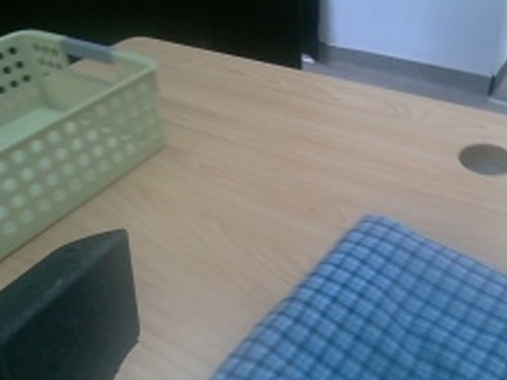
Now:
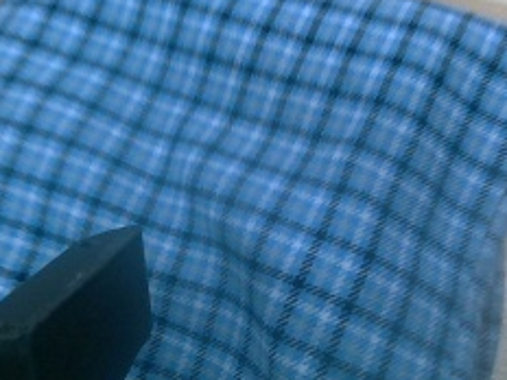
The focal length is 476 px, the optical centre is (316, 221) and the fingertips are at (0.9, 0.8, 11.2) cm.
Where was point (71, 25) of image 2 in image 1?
[379, 258]
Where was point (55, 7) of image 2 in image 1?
[373, 250]
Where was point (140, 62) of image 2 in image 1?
[405, 280]
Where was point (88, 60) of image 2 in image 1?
[384, 274]
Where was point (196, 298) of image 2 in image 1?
out of view
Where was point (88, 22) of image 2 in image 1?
[386, 259]
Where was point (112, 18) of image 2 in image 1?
[396, 260]
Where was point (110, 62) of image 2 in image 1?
[393, 277]
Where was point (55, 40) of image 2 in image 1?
[372, 263]
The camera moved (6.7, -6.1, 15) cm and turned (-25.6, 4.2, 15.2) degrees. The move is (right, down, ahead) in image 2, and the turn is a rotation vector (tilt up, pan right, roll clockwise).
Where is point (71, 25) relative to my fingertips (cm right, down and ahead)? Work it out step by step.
Match in image 1: (379, 258)
Lens distortion: small
With the camera's turn undone = (379, 258) rotated by (25.6, -4.2, -15.2) degrees = (325, 25)
Disparity in x = 325 - 71 = 254 px
Pixels from centre = 325 - 316 = 9 px
Depth = (focal length · move right - pixels from centre · move ahead) / disparity = (476 · 6.7 - 9 · 15) / 254 = (3189.2 - 135) / 254 = 3054.2 / 254 = 12.0 cm
Right of the camera = (x - centre x) · depth / focal length = (71 - 316) · 12.0 / 476 = -6.2 cm
Down from the camera = (y - centre y) · depth / focal length = (25 - 221) · 12.0 / 476 = -4.9 cm
Offset = (right, down, depth) - fingertips = (-6.2, -4.9, 12.0) - (0.9, 0.8, 11.2) = (-7.1, -5.7, 0.8) cm
If I closed now, would that point be between the fingertips? no
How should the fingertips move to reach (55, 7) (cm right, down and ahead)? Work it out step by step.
Match in image 1: (373, 250)
Lens distortion: small
With the camera's turn undone = (373, 250) rotated by (25.6, -4.2, -15.2) degrees = (317, 18)
Disparity in x = 317 - 55 = 262 px
Pixels from centre = 317 - 316 = 1 px
Depth = (focal length · move right - pixels from centre · move ahead) / disparity = (476 · 6.7 - 1 · 15) / 262 = (3189.2 - 15) / 262 = 3174.2 / 262 = 12.1 cm
Right of the camera = (x - centre x) · depth / focal length = (55 - 316) · 12.1 / 476 = -6.6 cm
Down from the camera = (y - centre y) · depth / focal length = (7 - 221) · 12.1 / 476 = -5.4 cm
Offset = (right, down, depth) - fingertips = (-6.6, -5.4, 12.1) - (0.9, 0.8, 11.2) = (-7.5, -6.2, 0.9) cm
If I closed now, would that point be between the fingertips? no
